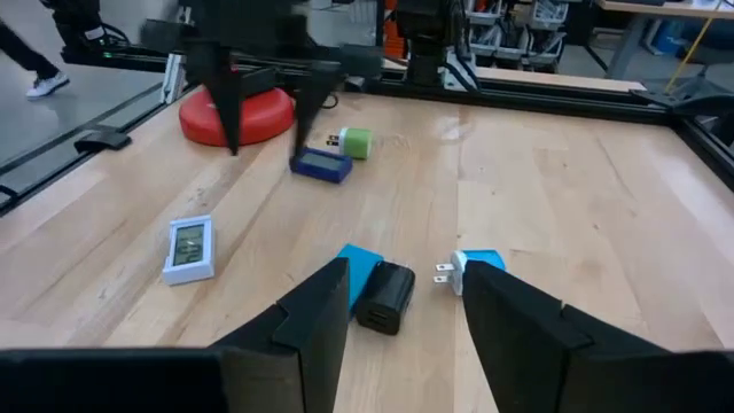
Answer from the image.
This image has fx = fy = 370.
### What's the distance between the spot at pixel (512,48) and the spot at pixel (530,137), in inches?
Around 71.1 inches, point to point.

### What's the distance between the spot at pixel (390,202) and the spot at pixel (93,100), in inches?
Around 112.3 inches, point to point.

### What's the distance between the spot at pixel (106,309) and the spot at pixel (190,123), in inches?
Around 10.2 inches, point to point.

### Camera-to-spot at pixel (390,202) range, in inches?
Depth: 14.9 inches.

